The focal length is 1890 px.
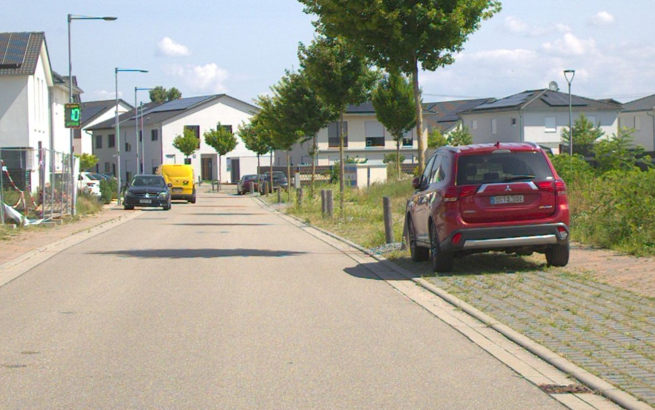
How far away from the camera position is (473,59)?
3142 cm

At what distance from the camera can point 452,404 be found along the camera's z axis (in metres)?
12.0

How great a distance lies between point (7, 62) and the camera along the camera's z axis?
255ft

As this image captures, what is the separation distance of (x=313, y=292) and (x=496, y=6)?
9.75 m

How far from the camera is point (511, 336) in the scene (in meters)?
16.7

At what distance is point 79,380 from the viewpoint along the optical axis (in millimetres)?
13188

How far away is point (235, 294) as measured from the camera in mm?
21511

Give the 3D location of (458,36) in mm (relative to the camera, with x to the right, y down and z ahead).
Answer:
(2122, -2715, 30661)

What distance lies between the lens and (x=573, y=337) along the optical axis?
1619cm

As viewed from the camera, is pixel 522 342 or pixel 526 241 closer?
pixel 522 342

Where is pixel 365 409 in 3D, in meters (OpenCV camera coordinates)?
(0.23, 1.26, 11.74)

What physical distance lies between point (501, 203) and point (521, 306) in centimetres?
508

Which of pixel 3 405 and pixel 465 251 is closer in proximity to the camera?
pixel 3 405

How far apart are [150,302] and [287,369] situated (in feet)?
22.2

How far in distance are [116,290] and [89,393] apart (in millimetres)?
9677

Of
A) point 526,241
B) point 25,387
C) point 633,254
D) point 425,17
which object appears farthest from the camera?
point 425,17

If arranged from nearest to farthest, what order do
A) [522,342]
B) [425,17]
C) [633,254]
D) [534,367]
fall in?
[534,367] < [522,342] < [633,254] < [425,17]

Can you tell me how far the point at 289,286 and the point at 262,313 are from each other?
416 centimetres

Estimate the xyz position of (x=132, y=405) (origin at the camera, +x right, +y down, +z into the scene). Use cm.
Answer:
(-123, 126, 1194)

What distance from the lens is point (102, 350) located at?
1537 cm

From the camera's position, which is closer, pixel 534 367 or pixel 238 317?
pixel 534 367

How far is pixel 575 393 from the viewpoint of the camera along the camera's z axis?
1274 centimetres

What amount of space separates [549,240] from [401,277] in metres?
1.98
